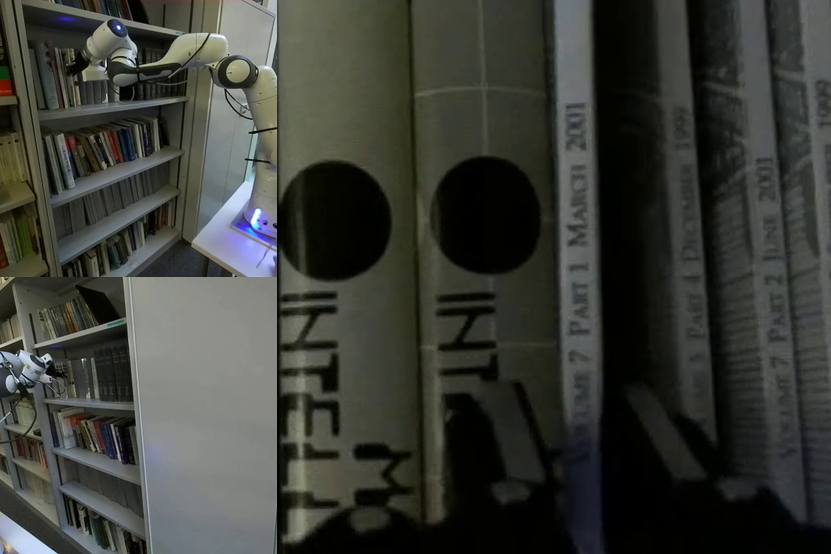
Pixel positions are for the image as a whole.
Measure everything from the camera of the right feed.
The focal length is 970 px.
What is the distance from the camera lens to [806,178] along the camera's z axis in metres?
0.172

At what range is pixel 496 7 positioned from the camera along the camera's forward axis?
198 millimetres

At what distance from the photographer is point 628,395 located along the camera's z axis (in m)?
0.158

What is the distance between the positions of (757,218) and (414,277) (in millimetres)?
63

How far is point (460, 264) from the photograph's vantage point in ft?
0.621

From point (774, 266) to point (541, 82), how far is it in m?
0.061

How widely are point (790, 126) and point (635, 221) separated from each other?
1.18 inches

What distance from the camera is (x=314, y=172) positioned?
18.5 cm

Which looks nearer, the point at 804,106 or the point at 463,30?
the point at 804,106

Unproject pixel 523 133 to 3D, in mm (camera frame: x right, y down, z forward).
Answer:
(-7, -28, 196)

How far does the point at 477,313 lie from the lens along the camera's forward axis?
189 mm

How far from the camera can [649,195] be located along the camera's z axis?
180mm

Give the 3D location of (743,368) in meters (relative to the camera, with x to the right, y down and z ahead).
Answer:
(0.031, 0.016, 0.174)

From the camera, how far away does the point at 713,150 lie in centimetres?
18.1

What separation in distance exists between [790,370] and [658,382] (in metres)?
0.022
